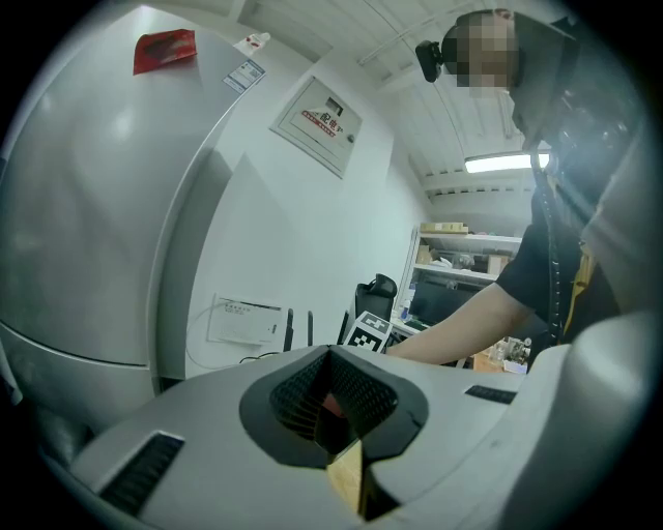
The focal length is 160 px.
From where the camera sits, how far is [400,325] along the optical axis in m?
1.285

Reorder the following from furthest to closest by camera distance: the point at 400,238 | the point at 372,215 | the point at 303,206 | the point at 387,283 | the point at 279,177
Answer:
the point at 400,238
the point at 387,283
the point at 372,215
the point at 303,206
the point at 279,177

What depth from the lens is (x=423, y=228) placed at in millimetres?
1825

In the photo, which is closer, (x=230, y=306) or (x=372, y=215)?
(x=230, y=306)

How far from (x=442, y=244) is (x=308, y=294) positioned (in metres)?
2.028

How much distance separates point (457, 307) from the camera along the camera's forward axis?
1192 mm

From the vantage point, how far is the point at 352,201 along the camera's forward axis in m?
0.926

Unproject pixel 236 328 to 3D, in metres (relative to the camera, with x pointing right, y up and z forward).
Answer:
(-0.414, -0.278, 0.605)

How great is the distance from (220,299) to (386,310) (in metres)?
1.242

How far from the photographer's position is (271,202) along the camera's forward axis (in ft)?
2.095

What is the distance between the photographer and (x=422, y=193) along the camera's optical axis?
2.094 meters

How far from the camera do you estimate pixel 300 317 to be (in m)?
0.815

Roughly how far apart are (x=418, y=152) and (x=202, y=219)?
2458 millimetres

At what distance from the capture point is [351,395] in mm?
74

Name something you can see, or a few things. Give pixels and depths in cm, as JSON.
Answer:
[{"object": "framed wall notice", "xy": [322, 123], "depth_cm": 70.0}]

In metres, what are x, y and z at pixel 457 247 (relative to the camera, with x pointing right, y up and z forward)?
(1.742, 0.248, 1.800)

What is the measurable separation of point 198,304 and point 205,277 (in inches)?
4.58

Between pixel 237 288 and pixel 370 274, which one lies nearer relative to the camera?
pixel 237 288
